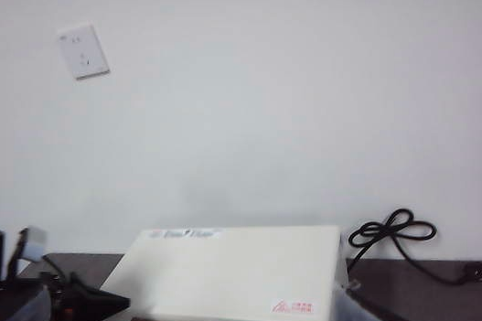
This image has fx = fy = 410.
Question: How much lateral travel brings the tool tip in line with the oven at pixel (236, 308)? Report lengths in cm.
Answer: 5.3 cm to the right

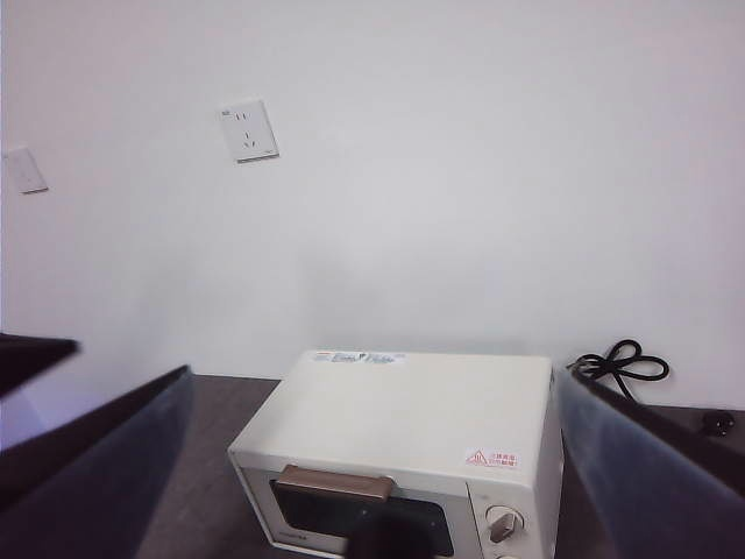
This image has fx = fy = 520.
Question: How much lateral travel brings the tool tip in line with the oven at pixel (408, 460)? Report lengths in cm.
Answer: 2.8 cm to the right

